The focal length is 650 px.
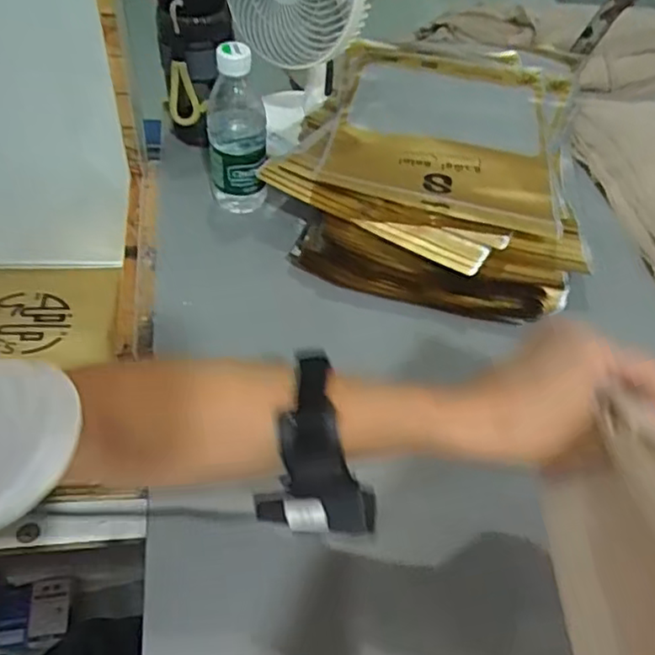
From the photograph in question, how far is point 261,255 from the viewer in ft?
2.237

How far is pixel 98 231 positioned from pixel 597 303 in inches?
24.12

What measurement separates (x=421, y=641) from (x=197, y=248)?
0.435 m

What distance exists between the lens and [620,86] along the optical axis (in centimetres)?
120.5

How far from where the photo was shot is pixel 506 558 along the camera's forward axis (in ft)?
1.594

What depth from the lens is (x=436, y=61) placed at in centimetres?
85.2

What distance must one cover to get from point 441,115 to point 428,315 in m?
0.349

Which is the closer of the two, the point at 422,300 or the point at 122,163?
the point at 422,300

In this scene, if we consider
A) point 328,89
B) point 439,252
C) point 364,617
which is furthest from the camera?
point 328,89

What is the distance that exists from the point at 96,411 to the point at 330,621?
0.217m

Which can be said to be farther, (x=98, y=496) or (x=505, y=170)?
(x=98, y=496)

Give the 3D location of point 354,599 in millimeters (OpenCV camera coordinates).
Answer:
(19, 192, 462)

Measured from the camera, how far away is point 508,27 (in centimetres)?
111.8

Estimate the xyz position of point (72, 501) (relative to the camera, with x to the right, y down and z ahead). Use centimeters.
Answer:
(-33.6, 22.9, 86.4)

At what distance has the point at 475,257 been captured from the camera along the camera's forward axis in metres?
0.610

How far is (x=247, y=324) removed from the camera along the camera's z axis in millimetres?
656

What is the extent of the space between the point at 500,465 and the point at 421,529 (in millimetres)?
147

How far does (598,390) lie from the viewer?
36.0 cm

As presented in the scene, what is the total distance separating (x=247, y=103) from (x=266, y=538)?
17.56 inches

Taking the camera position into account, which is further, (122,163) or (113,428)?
(122,163)

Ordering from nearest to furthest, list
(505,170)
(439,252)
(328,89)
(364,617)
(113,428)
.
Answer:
(113,428) < (364,617) < (439,252) < (505,170) < (328,89)

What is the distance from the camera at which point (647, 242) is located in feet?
2.363

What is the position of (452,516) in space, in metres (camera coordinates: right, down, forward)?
(0.097, 0.146, 0.506)
